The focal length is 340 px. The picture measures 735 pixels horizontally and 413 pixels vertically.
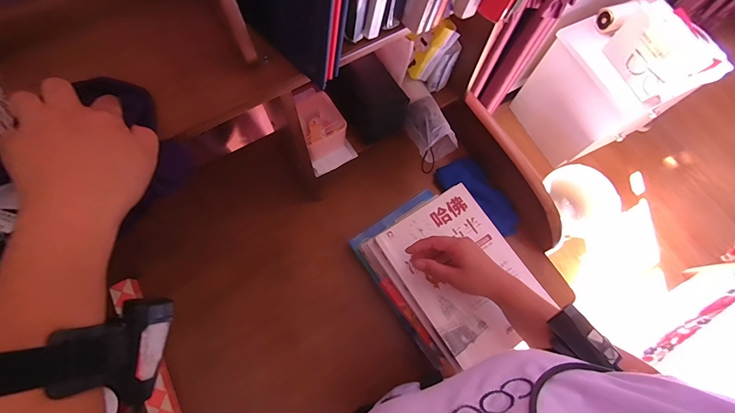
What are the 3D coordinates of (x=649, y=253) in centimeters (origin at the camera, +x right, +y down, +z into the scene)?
(115.1, 19.3, 138.2)

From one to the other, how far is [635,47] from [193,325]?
142.9 centimetres

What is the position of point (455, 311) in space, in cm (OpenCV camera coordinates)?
(12.6, 15.1, 48.4)

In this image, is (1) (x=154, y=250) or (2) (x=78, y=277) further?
(1) (x=154, y=250)

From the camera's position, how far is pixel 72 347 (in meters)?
0.20

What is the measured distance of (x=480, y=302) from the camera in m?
0.49

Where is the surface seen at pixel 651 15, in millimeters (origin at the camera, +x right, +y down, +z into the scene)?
(862, -580, 1027)

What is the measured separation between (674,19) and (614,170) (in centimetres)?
69.4

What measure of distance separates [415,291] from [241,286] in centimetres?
33.5

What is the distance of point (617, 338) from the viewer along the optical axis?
1279 millimetres

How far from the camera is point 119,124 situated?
0.26 metres

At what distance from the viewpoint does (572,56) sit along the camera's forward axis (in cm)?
119.7

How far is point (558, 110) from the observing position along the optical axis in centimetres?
137.4

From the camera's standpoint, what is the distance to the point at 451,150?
56.4cm

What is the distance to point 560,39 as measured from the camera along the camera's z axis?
1205 millimetres

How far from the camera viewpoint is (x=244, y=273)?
64.1cm

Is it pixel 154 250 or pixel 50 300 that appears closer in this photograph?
pixel 50 300

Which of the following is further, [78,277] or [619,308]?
[619,308]

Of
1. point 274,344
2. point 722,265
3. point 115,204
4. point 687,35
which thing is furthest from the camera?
point 722,265

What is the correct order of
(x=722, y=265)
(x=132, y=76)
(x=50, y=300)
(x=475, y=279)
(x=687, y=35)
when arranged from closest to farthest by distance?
1. (x=50, y=300)
2. (x=132, y=76)
3. (x=475, y=279)
4. (x=687, y=35)
5. (x=722, y=265)

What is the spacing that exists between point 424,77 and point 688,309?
117.9cm

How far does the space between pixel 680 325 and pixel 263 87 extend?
131.5 cm

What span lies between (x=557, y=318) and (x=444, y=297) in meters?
0.15
